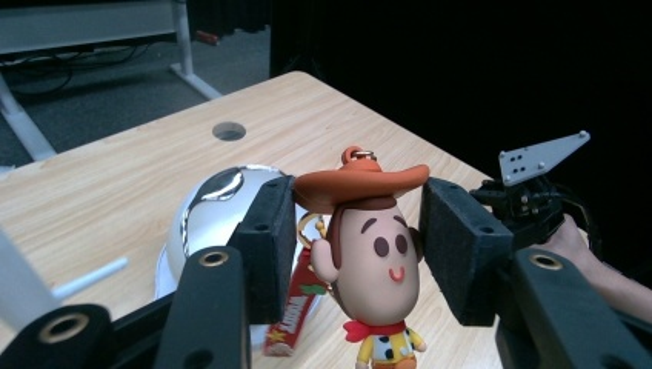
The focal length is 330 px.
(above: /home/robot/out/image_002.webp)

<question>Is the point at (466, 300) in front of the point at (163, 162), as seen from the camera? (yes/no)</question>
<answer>Yes.</answer>
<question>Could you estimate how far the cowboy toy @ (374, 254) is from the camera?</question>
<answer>Approximately 8.8 cm.</answer>
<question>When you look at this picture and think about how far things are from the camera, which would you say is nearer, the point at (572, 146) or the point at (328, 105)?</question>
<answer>The point at (572, 146).</answer>
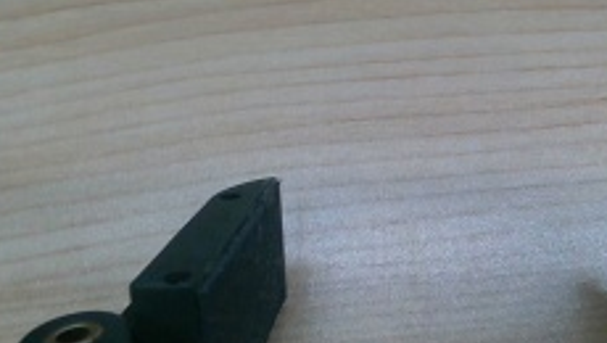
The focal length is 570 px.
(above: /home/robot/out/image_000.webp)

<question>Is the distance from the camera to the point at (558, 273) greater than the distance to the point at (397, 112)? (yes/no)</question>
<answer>No.</answer>
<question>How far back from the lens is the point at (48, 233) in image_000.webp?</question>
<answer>Approximately 11.9 cm.</answer>
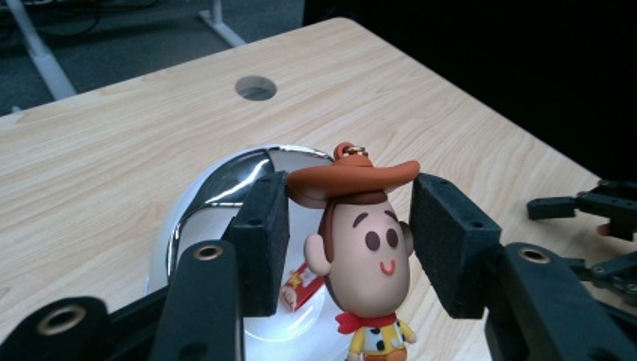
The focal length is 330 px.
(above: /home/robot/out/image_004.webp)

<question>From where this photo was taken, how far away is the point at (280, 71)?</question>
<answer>Approximately 42.2 cm.</answer>
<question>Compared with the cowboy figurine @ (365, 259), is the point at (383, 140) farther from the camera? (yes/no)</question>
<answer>Yes.</answer>
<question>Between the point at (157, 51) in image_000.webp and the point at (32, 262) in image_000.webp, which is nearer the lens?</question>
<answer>The point at (32, 262) in image_000.webp.</answer>
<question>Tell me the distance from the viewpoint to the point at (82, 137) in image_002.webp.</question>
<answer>Approximately 139.1 cm.</answer>
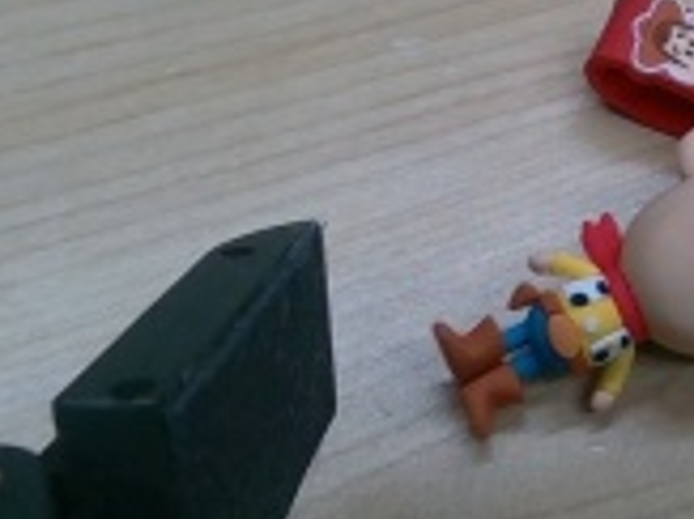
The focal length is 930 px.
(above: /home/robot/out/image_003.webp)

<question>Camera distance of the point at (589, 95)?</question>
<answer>Approximately 15.1 cm.</answer>
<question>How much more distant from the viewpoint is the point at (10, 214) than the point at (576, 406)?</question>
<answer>Approximately 2.3 cm.</answer>
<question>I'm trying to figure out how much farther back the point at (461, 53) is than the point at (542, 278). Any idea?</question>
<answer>Approximately 3.2 cm.</answer>
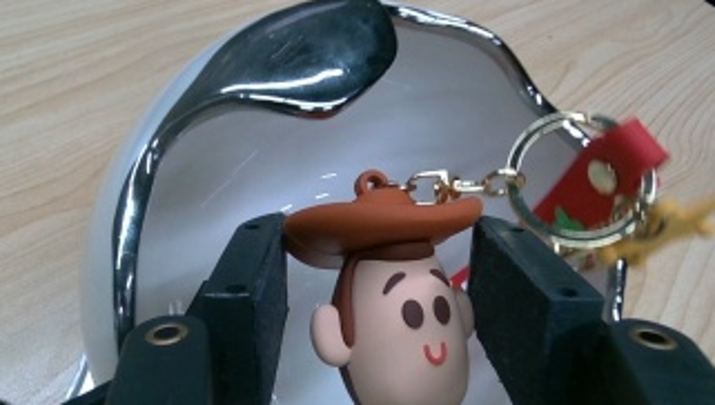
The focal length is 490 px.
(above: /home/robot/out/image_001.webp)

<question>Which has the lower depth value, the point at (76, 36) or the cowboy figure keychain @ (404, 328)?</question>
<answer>The cowboy figure keychain @ (404, 328).</answer>
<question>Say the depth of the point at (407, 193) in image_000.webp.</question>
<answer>Approximately 11.5 cm.</answer>
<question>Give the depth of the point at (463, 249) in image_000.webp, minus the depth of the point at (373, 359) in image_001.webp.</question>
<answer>2.3 cm.</answer>
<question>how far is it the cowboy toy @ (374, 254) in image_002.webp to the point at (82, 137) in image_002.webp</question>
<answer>Approximately 168.0 cm.</answer>
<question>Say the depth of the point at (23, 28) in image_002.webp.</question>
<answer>Approximately 131.5 cm.</answer>
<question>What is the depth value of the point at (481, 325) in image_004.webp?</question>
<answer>Approximately 25.8 cm.</answer>
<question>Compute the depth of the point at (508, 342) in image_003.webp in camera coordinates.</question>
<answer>Approximately 12.2 cm.</answer>
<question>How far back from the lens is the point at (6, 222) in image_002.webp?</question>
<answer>Approximately 34.0 cm.</answer>
